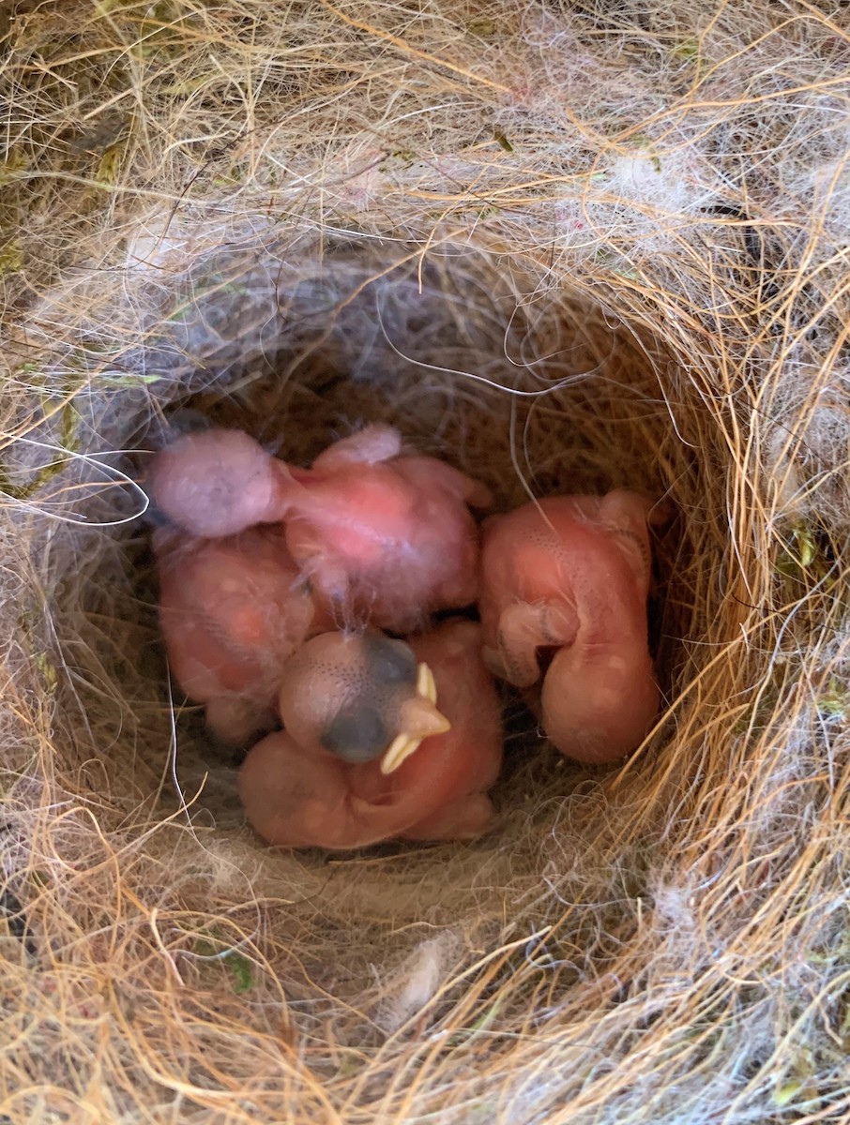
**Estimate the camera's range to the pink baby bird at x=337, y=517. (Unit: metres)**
0.12

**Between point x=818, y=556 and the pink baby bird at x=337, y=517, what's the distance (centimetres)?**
4

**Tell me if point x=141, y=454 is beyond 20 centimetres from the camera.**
No.

